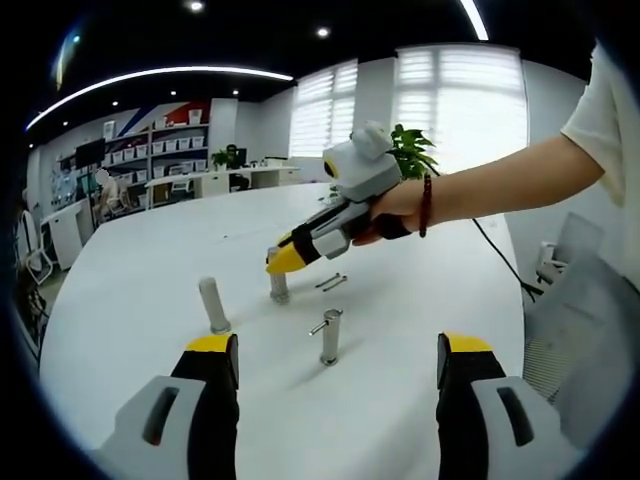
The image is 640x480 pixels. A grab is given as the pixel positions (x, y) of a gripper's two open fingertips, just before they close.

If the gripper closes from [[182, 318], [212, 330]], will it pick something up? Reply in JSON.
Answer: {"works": false, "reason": "misses"}

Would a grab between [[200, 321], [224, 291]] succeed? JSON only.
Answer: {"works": true}

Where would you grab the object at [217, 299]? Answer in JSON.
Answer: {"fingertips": [[195, 310], [230, 301]]}

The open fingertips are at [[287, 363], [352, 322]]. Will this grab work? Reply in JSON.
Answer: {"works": true}

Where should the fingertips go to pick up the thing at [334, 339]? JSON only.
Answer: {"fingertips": [[317, 322], [344, 355]]}

